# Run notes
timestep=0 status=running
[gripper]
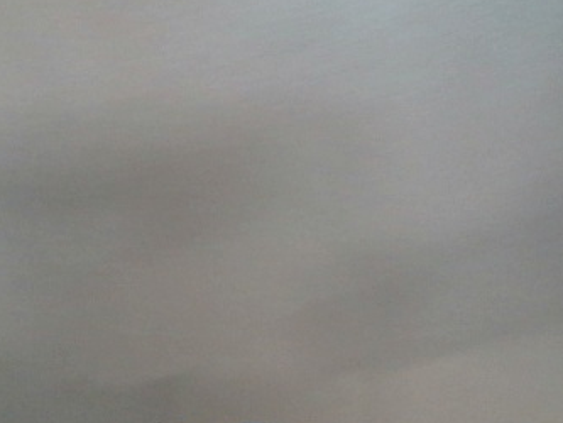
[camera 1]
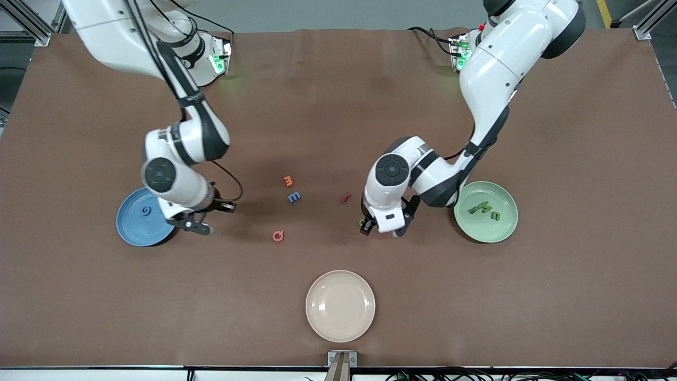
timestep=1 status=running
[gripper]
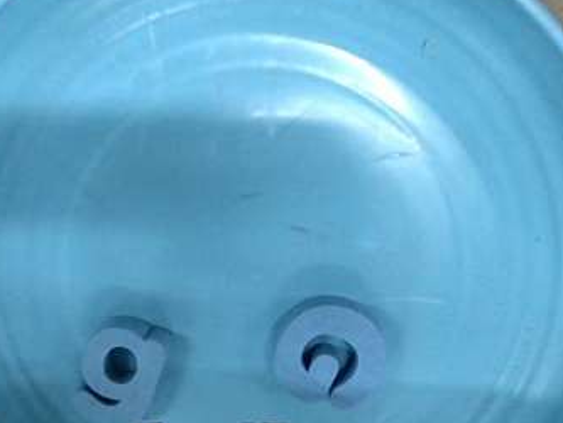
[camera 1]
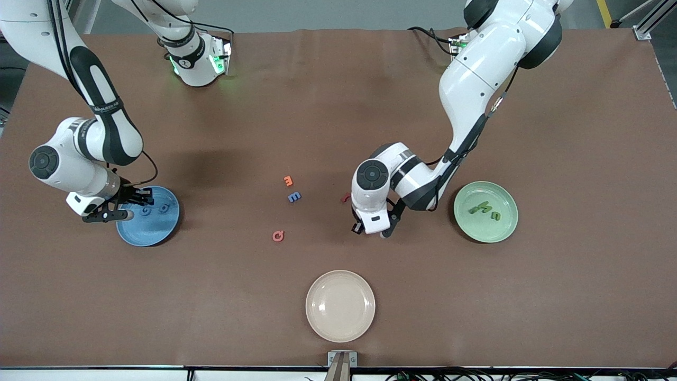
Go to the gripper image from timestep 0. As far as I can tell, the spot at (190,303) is 0.216 metres from the camera.
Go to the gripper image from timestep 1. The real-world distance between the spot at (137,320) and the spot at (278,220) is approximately 0.051 metres.
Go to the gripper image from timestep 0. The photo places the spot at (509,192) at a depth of 0.214 metres.
